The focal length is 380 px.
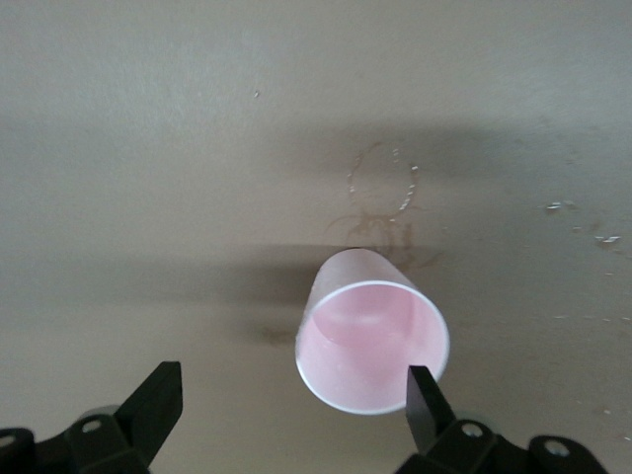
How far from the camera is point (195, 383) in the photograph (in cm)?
29.5

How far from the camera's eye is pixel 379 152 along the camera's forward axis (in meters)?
0.25

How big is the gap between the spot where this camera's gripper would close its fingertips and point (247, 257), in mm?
120

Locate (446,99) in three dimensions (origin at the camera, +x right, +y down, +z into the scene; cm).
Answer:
(7.9, -8.8, 23.7)

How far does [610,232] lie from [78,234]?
36.6 centimetres

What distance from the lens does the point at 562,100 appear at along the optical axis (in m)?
0.24

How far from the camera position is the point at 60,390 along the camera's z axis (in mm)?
295

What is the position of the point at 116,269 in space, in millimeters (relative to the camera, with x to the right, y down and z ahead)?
(-142, 20, 266)

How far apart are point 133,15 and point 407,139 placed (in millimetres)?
179

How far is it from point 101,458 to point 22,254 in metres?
0.24

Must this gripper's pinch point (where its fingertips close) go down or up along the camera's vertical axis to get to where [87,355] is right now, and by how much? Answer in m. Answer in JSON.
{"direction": "down", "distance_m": 0.024}

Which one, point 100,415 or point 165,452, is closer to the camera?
point 100,415

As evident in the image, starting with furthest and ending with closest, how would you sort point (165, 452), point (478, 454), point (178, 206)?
point (165, 452) → point (178, 206) → point (478, 454)

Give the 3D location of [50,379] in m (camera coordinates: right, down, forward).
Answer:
(-0.206, 0.107, 0.292)

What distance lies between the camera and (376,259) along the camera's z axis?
241 millimetres

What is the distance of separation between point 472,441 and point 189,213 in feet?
0.70

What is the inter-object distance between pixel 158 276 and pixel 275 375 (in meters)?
0.11

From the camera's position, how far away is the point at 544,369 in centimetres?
29.5

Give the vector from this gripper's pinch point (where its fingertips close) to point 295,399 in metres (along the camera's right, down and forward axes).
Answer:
(-0.008, 0.062, 0.136)

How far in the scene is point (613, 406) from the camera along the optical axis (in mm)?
306

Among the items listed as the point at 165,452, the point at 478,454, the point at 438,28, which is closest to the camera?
the point at 478,454

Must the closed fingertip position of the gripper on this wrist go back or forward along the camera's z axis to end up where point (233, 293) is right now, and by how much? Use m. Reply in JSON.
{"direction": "forward", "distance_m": 0.109}

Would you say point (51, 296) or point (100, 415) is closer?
point (100, 415)

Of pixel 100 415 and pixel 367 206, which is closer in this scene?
pixel 100 415

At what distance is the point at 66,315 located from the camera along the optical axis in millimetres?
276

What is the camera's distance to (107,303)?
10.79 inches

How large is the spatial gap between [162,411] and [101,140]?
184 mm
